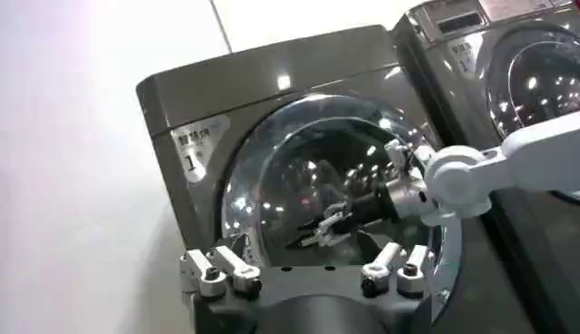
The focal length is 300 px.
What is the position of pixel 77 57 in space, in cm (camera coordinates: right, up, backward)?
(-96.6, 50.3, -136.1)

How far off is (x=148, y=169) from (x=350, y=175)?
963mm

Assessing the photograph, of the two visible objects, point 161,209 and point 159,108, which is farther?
point 161,209

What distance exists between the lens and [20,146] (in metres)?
1.200

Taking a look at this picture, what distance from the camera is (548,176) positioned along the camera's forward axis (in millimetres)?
374

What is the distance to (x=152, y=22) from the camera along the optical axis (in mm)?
1507

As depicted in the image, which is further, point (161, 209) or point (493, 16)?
point (161, 209)

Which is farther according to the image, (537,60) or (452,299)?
(537,60)

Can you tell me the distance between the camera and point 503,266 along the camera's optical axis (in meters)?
0.708

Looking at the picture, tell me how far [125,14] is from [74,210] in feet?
3.231

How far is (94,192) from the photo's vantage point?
3.977ft

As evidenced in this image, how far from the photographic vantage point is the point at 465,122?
789 millimetres

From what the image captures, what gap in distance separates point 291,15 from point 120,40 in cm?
91.9

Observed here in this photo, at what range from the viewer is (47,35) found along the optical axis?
1.361m

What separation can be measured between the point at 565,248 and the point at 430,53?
23.30 inches

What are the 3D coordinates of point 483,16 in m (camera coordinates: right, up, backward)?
(0.593, 0.456, -0.899)

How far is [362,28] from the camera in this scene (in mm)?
802

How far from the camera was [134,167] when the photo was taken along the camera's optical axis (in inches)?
50.37

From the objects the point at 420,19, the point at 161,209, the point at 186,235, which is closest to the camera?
the point at 186,235

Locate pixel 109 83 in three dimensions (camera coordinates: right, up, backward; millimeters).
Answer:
(-820, 381, -1361)

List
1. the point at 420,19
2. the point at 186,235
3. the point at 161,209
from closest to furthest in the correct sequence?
the point at 186,235, the point at 420,19, the point at 161,209

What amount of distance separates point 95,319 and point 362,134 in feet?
3.741

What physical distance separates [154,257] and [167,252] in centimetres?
4.9
